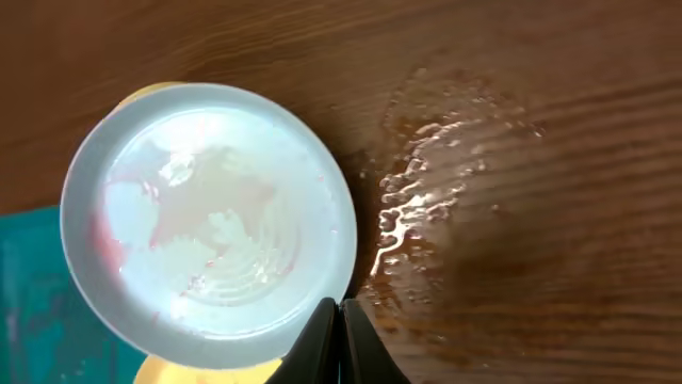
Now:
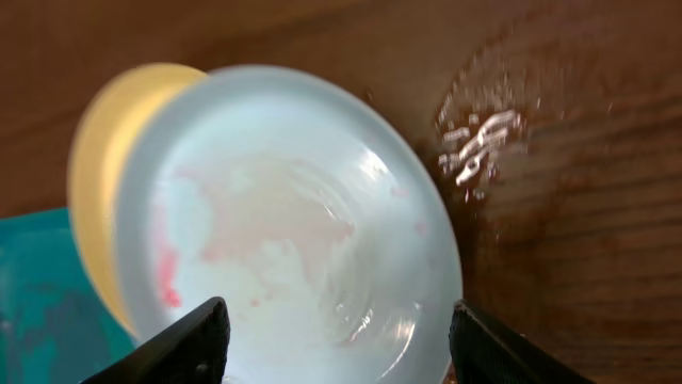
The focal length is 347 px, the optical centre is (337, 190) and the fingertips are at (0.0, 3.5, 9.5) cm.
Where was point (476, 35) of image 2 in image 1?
[408, 63]
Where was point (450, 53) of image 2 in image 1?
[389, 76]
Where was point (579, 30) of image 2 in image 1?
[475, 63]
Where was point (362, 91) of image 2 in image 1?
[327, 102]
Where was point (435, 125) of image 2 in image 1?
[381, 129]
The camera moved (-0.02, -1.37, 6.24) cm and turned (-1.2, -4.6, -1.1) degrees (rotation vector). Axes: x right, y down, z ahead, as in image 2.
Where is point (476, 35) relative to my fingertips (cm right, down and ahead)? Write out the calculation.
Same point in image 1: (408, 63)
Lens distortion: small
Corrected for the turn = (408, 63) rotated by (1.2, 4.6, 1.1) degrees = (441, 54)
Shift in x = 441 - 476 = -35 px
Pixels from centre = 441 - 337 = 104 px
Depth = (focal length * move right - pixels from centre * move ahead) / shift = (347 * (-0.02) - 104 * 6.24) / (-35) = (-6.94 - 648.96) / (-35) = -655.9 / (-35) = 18.7 cm
Right of the camera = (x - centre x) * depth / focal length = (476 - 337) * 18.7 / 347 = 7.5 cm
Down from the camera = (y - centre y) * depth / focal length = (35 - 190) * 18.7 / 347 = -8.4 cm
Offset = (right, down, depth) - fingertips = (7.5, -8.4, 18.7) - (0.0, 3.5, 9.5) = (7.5, -11.9, 9.2) cm
Between the fingers? no
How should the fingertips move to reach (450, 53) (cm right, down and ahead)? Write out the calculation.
Same point in image 1: (389, 76)
Lens distortion: small
Corrected for the turn = (389, 76) rotated by (1.2, 4.6, 1.1) degrees = (421, 67)
Shift in x = 421 - 450 = -29 px
Pixels from centre = 421 - 337 = 84 px
Depth = (focal length * move right - pixels from centre * move ahead) / shift = (347 * (-0.02) - 84 * 6.24) / (-29) = (-6.94 - 524.16) / (-29) = -531.1 / (-29) = 18.3 cm
Right of the camera = (x - centre x) * depth / focal length = (450 - 337) * 18.3 / 347 = 6.0 cm
Down from the camera = (y - centre y) * depth / focal length = (53 - 190) * 18.3 / 347 = -7.2 cm
Offset = (right, down, depth) - fingertips = (6.0, -7.2, 18.3) - (0.0, 3.5, 9.5) = (6.0, -10.7, 8.8) cm
Between the fingers? no
